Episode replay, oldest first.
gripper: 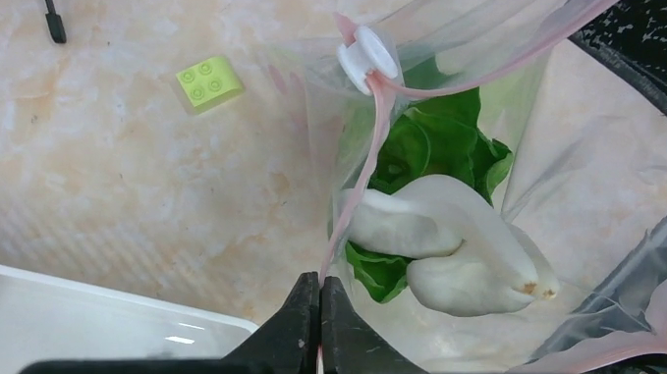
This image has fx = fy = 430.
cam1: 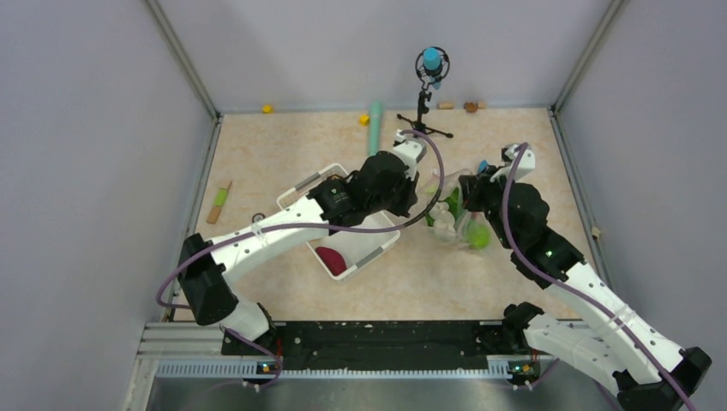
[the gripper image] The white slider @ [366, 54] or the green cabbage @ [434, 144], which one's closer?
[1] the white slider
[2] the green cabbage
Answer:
1
